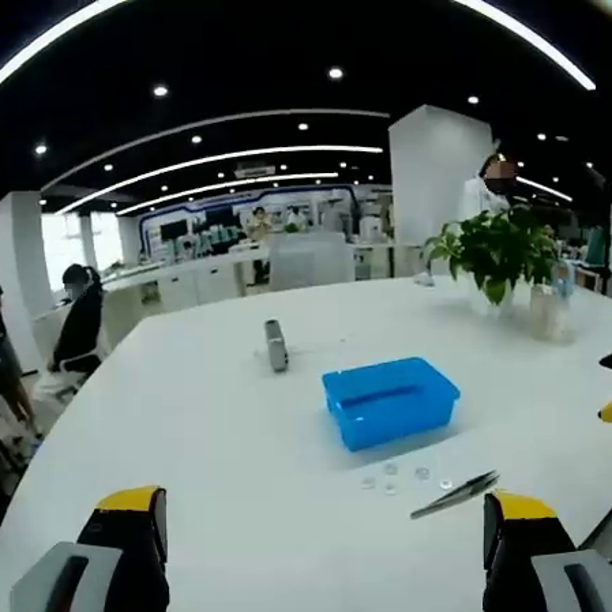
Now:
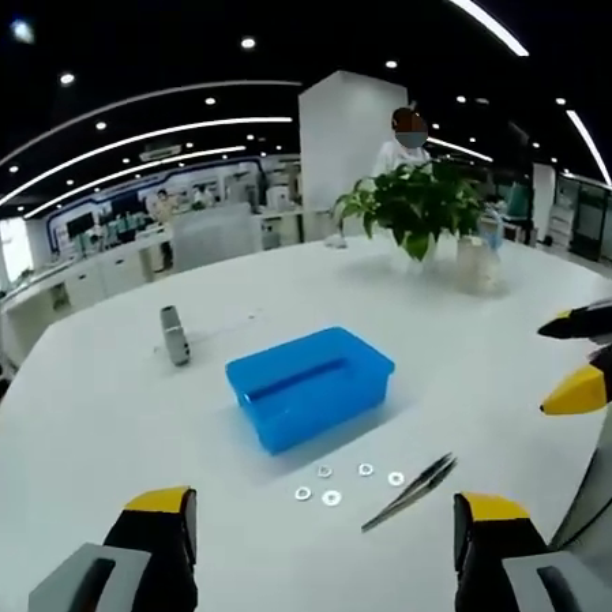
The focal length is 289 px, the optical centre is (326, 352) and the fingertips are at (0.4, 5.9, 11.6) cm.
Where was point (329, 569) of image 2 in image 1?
[379, 545]
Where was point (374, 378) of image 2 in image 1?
[441, 401]
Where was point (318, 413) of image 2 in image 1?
[393, 422]
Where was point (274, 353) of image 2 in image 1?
[363, 372]
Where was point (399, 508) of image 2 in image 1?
[442, 507]
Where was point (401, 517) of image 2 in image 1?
[443, 514]
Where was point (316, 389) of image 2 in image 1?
[394, 406]
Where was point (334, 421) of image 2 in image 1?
[405, 432]
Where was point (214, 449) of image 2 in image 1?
[302, 442]
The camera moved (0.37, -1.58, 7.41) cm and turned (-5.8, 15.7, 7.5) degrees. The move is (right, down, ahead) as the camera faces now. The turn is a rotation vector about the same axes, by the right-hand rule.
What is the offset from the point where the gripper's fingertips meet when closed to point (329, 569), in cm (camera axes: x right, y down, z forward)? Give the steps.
In image 1: (379, 545)
Lens distortion: too large to triangulate
Depth: about 18.4 cm
Right of the camera: about 0.2 cm
Down from the camera: about 17.4 cm
From the fingertips = (right, down, depth) - fingertips = (0.2, 17.4, 18.4) - (0.4, 5.9, 11.6) = (-0.2, 11.5, 6.8) cm
Between the fingers? no
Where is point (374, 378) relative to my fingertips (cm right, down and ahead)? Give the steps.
In image 1: (441, 401)
Lens distortion: too large to triangulate
Depth: about 31.5 cm
Right of the camera = (x - centre x) * depth / focal length = (374 - 326) * 31.5 / 289 = 5.2 cm
Down from the camera = (y - centre y) * depth / focal length = (378 - 352) * 31.5 / 289 = 2.8 cm
From the fingertips = (right, down, depth) - fingertips = (5.2, 2.8, 31.5) - (0.4, 5.9, 11.6) = (4.8, -3.1, 19.9) cm
Between the fingers? no
